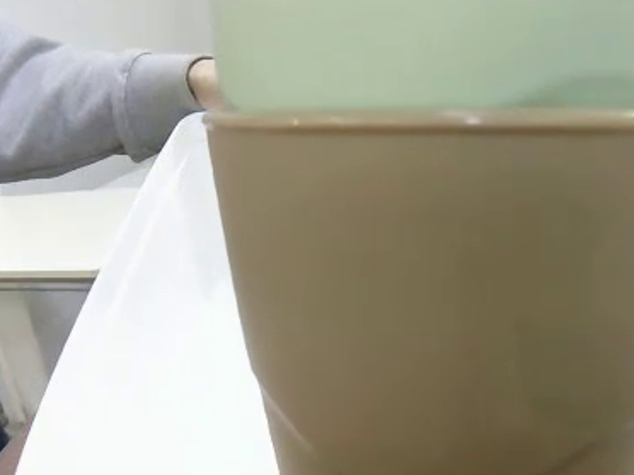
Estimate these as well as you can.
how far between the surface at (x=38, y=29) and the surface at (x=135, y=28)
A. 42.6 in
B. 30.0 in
B.
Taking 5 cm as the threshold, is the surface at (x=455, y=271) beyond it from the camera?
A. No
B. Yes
B.
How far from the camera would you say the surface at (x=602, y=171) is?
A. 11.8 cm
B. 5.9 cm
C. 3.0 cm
B.
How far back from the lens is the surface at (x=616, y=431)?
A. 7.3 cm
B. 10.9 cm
A.
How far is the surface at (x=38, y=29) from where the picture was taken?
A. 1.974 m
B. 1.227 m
A.
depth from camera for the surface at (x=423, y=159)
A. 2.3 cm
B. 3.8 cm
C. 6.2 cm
C.
